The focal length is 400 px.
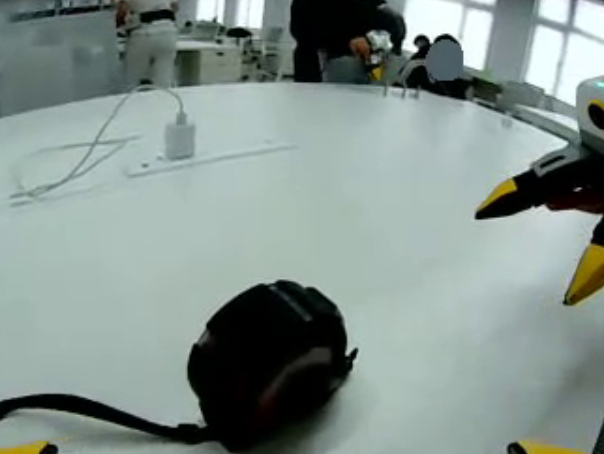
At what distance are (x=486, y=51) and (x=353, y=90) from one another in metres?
4.70

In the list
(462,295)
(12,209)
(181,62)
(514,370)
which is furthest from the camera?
(181,62)

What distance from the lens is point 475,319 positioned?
13.04 inches

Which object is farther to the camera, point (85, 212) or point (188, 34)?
point (188, 34)

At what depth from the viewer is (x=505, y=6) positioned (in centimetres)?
443.2

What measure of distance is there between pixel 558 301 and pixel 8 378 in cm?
52.3

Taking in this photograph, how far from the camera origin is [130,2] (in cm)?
217.7

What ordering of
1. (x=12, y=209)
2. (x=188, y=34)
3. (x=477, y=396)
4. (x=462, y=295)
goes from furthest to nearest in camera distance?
1. (x=188, y=34)
2. (x=12, y=209)
3. (x=462, y=295)
4. (x=477, y=396)

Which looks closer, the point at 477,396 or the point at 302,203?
the point at 477,396

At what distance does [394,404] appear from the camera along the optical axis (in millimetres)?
241

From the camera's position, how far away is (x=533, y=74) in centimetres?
446.9

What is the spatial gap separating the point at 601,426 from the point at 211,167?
56.0 centimetres

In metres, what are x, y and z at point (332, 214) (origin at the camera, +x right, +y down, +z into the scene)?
(0.037, -0.015, 0.473)

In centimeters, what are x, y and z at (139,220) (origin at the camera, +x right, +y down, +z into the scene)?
(-17.5, -1.0, 40.6)

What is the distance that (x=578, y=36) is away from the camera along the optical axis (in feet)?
12.49

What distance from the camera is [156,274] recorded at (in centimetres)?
32.9

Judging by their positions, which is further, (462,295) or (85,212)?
(85,212)

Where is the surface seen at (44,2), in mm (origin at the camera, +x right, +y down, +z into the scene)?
(-3970, -3653, 4529)

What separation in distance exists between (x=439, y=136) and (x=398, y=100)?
0.47 metres

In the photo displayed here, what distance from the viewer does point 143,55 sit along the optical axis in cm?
243.1

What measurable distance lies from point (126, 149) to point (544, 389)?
2.122 ft

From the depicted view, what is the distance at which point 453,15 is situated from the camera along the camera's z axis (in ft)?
16.63

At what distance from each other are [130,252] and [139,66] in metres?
2.61
